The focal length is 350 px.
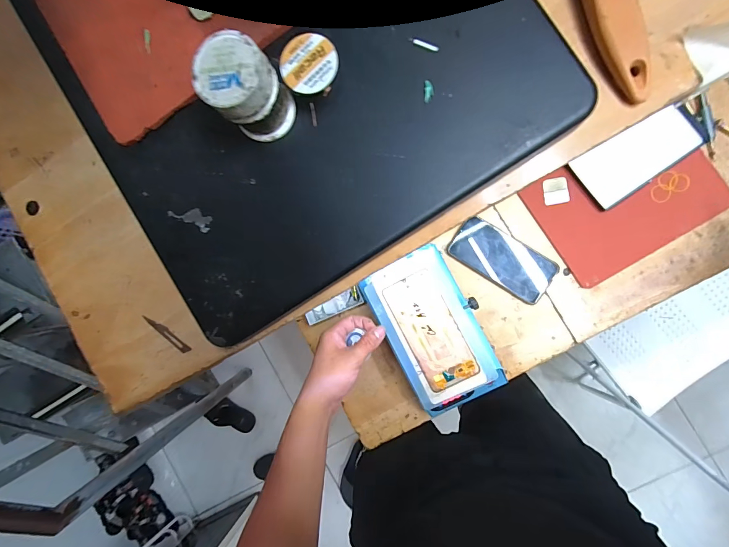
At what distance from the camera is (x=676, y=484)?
1167 mm

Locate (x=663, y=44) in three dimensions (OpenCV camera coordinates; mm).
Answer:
(164, -126, 194)

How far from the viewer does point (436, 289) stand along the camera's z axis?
0.470 meters

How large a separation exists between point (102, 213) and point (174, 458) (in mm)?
1546

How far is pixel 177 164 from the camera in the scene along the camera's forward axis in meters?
0.211

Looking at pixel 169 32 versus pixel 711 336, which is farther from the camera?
pixel 711 336

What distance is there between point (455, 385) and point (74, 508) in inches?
28.89

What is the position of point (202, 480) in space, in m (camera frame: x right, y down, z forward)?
(-0.671, 0.858, 1.462)

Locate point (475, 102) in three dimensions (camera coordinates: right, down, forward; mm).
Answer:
(59, -91, 188)

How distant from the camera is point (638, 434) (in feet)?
3.888

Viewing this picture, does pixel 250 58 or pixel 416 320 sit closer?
pixel 250 58

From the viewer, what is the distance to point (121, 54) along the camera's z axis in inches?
8.14

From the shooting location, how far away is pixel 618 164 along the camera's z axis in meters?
0.528

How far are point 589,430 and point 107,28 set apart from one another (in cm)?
153.5

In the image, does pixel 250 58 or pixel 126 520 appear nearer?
pixel 250 58

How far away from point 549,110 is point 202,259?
8.27 inches

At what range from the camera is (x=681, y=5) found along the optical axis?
7.58 inches

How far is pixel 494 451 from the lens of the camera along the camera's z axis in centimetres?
48.1

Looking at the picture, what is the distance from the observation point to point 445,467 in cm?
46.9

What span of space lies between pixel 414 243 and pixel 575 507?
0.339 metres

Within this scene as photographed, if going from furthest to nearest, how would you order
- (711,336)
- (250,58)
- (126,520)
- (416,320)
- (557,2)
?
(126,520)
(711,336)
(416,320)
(557,2)
(250,58)

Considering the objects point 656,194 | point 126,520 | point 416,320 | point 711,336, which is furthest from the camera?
point 126,520

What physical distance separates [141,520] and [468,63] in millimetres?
1853
